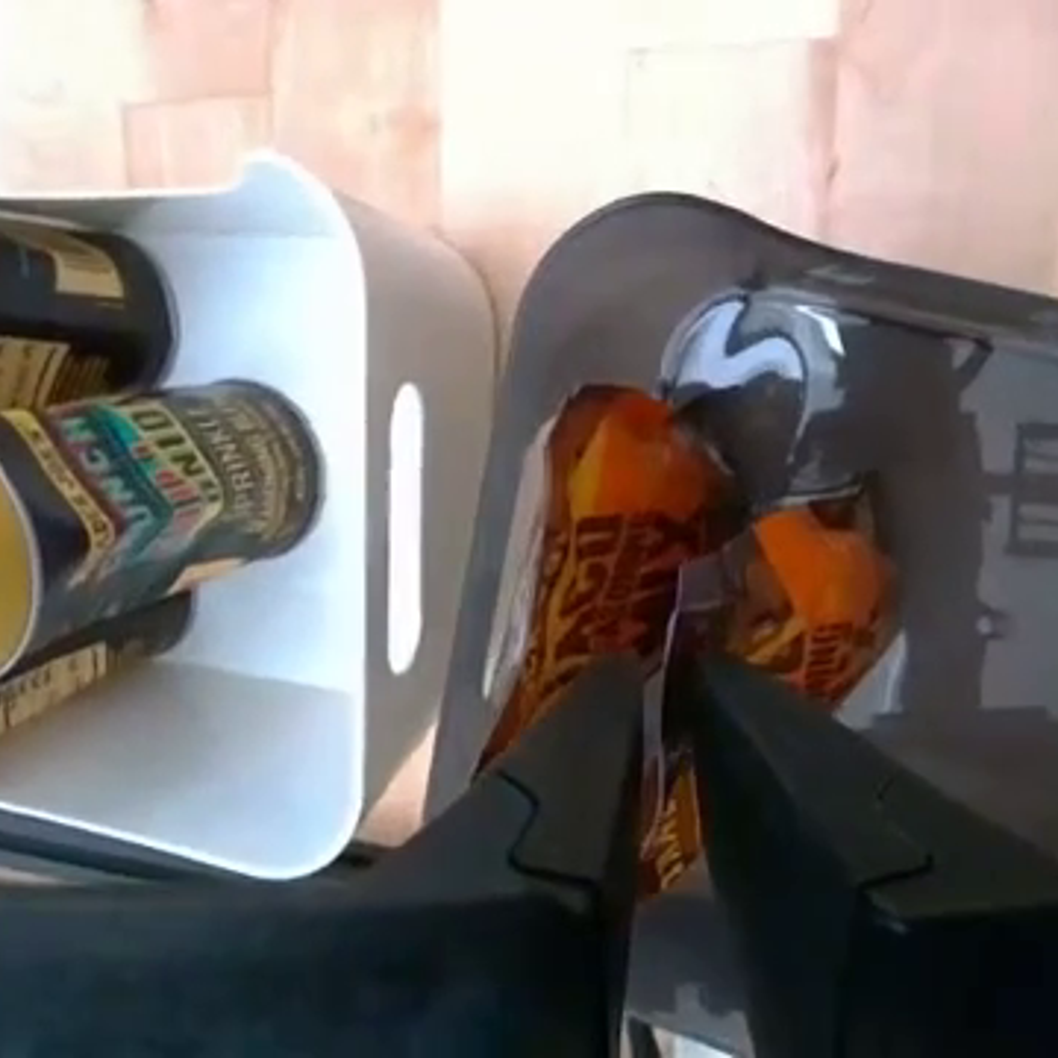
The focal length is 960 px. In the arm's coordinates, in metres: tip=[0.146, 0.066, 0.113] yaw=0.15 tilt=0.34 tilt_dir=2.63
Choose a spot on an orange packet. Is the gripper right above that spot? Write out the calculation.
Orange packet: at (612, 574)
Spot straight below the gripper: (760, 548)
Offset right in the picture ≈ -0.013 m
Offset up in the picture ≈ 0.009 m (measured parallel to the ground, though from here the point appears below the landing spot)
Picture right, in the arm's axes = (cos(yaw), sin(yaw)) = (cos(0.15), sin(0.15)) = (0.989, 0.149)
Picture up, in the arm's axes = (-sin(yaw), cos(yaw)) = (-0.149, 0.989)
Move = offset right · picture right + offset up · picture up = -0.013 · (0.989, 0.149) + 0.009 · (-0.149, 0.989) = (-0.014, 0.007) m
Target = tip + move = (0.146, 0.066) + (-0.014, 0.007) = (0.132, 0.073) m
Length of the move = √((-0.014)² + 0.007²) = 0.016 m
Lined up (within 0.02 m)? 0.016 < 0.02, so yes
